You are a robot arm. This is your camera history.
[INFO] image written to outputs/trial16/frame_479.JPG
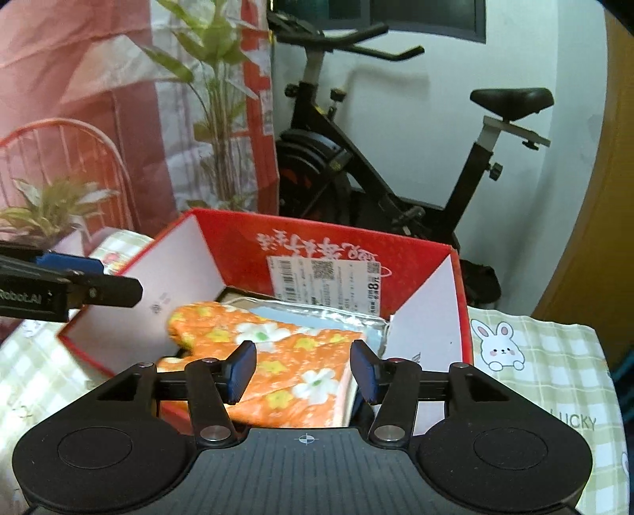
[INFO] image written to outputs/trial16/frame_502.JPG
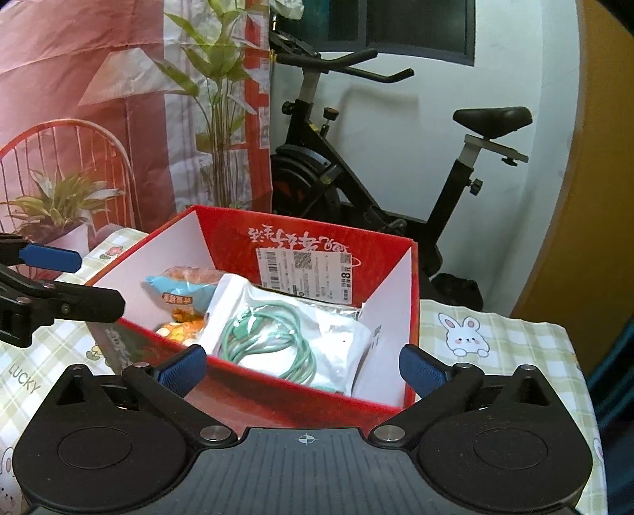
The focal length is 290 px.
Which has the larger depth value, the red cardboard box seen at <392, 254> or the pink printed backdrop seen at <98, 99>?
pink printed backdrop

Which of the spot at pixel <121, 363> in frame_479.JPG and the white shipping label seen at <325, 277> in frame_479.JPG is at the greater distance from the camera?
white shipping label seen at <325, 277> in frame_479.JPG

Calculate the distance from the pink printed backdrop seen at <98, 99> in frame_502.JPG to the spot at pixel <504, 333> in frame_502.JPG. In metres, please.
0.881

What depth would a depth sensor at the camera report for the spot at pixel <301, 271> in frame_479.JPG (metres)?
0.338

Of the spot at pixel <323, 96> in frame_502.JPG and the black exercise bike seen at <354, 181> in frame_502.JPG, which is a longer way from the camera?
spot at pixel <323, 96> in frame_502.JPG

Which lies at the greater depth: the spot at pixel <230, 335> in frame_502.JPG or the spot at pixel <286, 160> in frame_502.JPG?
spot at pixel <286, 160> in frame_502.JPG

